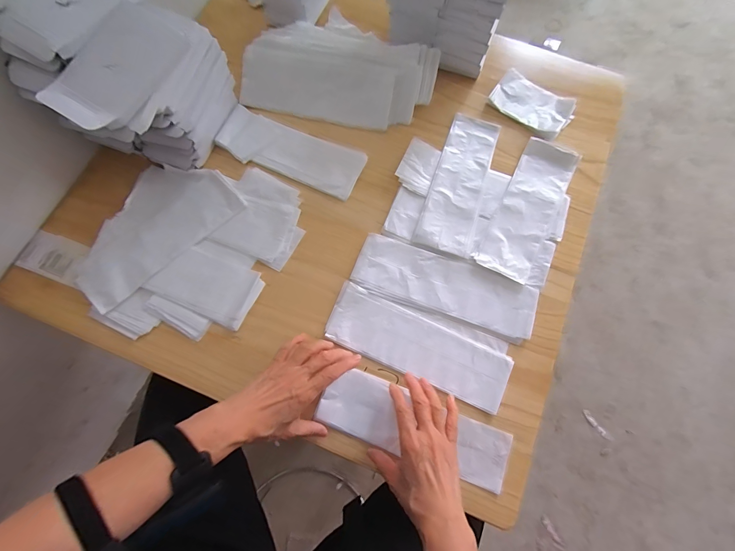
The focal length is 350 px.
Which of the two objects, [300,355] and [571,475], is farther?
[571,475]

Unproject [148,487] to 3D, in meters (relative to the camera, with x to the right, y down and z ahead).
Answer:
(-0.180, 0.175, 0.287)

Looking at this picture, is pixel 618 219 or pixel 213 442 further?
pixel 618 219

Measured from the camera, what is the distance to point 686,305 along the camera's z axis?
35.62 inches

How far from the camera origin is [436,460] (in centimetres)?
37.1

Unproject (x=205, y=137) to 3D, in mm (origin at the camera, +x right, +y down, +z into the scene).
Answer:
(-241, -205, 518)

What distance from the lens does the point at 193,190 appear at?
1.698ft

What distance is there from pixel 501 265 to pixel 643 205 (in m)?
0.888

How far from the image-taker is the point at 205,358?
48.0cm

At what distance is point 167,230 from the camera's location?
501 mm

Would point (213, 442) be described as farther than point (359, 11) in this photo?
No

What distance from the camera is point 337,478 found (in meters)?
0.880

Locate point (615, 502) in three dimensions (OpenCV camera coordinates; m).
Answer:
(0.596, 0.545, 0.836)

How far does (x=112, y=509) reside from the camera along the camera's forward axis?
268 millimetres

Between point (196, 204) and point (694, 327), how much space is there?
1.181m

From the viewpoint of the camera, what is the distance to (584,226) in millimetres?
530

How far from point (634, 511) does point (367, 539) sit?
2.392 ft

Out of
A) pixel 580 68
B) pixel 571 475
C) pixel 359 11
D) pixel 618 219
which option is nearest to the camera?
pixel 580 68

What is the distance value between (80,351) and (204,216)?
405 millimetres

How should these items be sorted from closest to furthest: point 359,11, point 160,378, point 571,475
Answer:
point 160,378
point 359,11
point 571,475

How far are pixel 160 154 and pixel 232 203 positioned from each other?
0.127 metres

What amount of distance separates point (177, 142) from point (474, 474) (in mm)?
587

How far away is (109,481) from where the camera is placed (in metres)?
0.279
